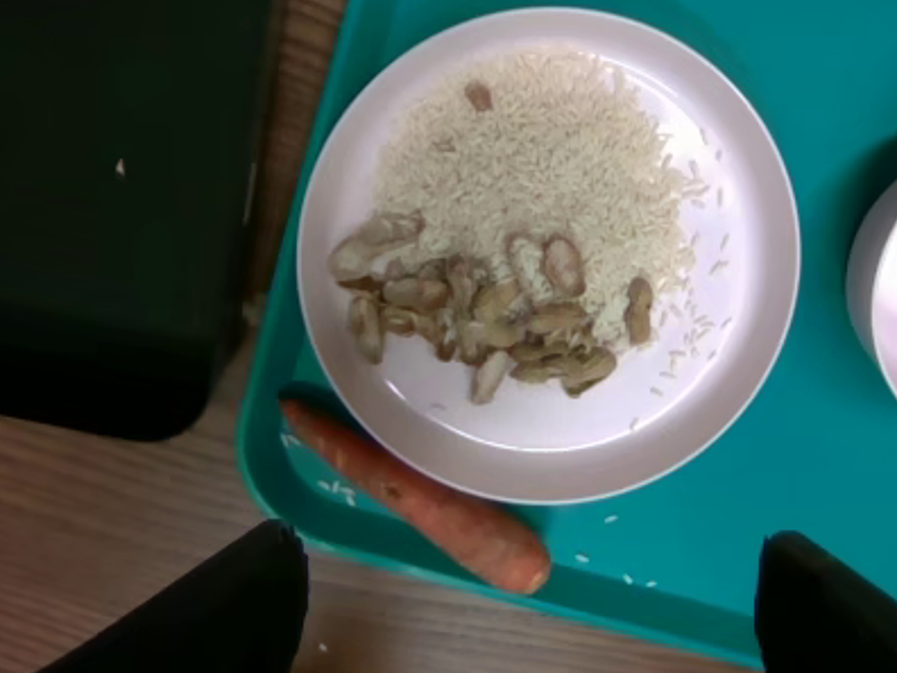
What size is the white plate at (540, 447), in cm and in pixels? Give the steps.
Real span ≈ 18.6 cm
Opposite edges: (300, 256), (798, 256)
Span in pixels = 798 - 300 = 498 px
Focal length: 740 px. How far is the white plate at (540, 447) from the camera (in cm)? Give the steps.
Depth = focal length * real span / span in pixels = 740 * 18.6 / 498 = 27.6 cm
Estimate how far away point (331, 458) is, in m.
0.291
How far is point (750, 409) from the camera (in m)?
0.312
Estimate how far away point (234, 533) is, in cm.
31.4
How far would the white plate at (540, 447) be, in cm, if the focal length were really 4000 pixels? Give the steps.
Depth = focal length * real span / span in pixels = 4000 * 18.6 / 498 = 149.4 cm
